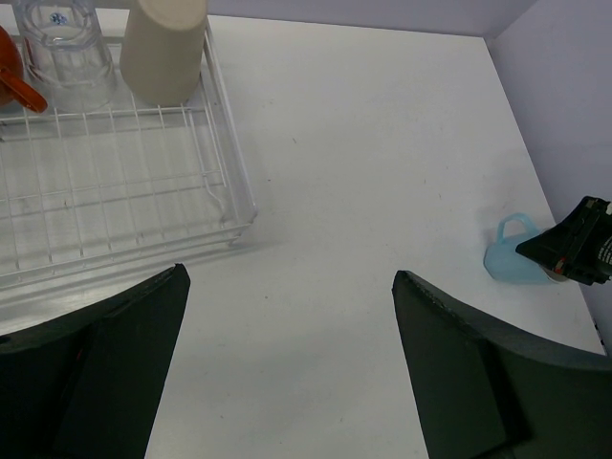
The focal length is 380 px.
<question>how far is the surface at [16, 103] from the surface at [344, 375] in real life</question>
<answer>About 503 mm, straight-line.</answer>
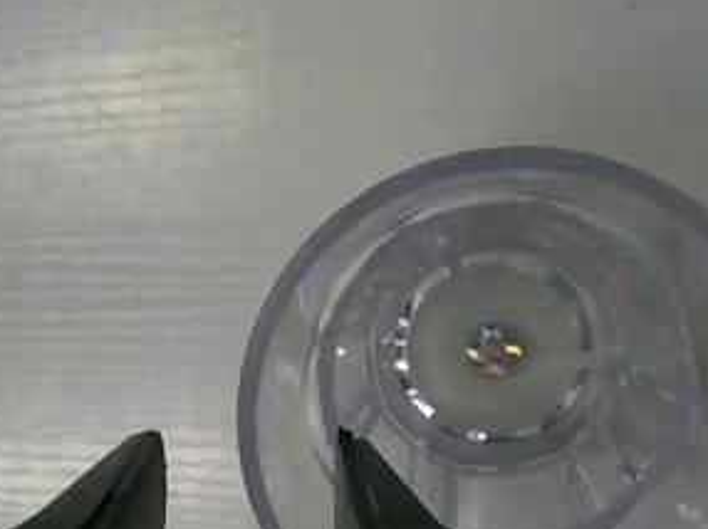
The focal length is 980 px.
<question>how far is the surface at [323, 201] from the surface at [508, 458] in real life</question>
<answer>About 74 mm, straight-line.</answer>
